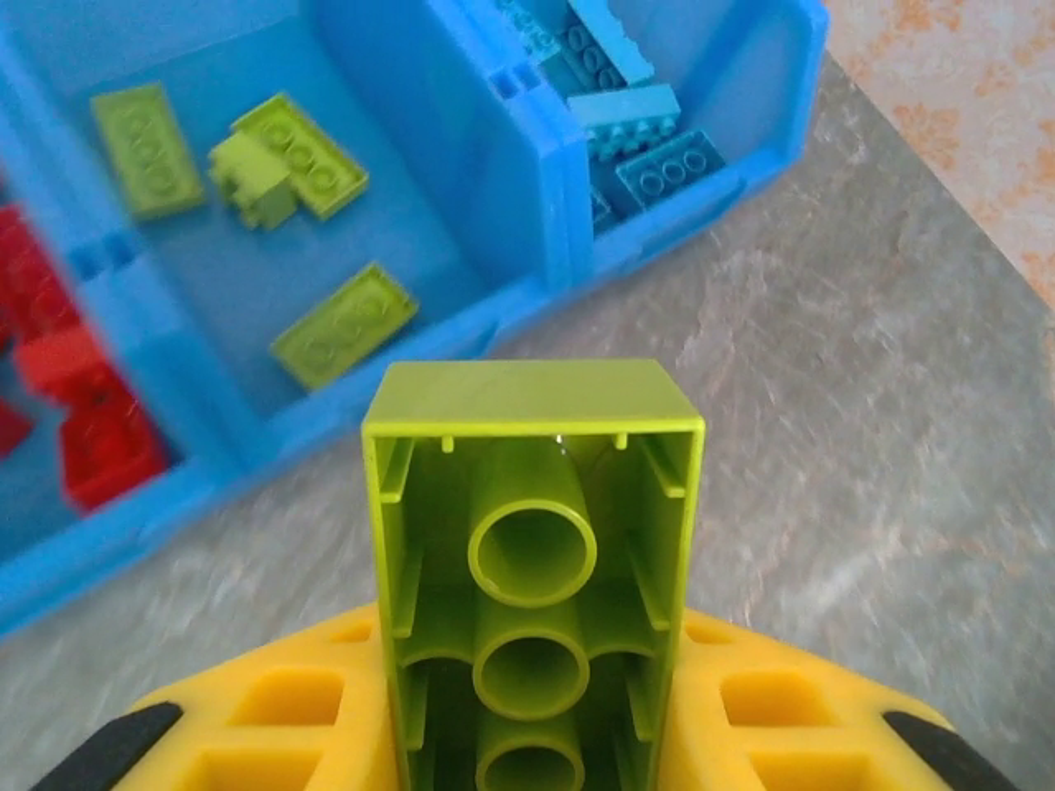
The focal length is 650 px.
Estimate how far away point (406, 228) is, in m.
0.33
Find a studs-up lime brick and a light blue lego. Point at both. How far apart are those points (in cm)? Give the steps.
Studs-up lime brick: pixel (144, 140), depth: about 30.4 cm
Light blue lego: pixel (632, 119), depth: about 34.5 cm
Offset across the image: about 23.9 cm
Depth offset = 34.5 - 30.4 = 4.1 cm
Total distance = sqrt(offset across the image^2 + depth offset^2) = sqrt(23.9^2 + 4.1^2) = 24.2 cm
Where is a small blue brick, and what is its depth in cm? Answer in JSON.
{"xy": [661, 172], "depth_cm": 35.0}
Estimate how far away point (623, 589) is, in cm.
8.4
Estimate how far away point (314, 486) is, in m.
0.29
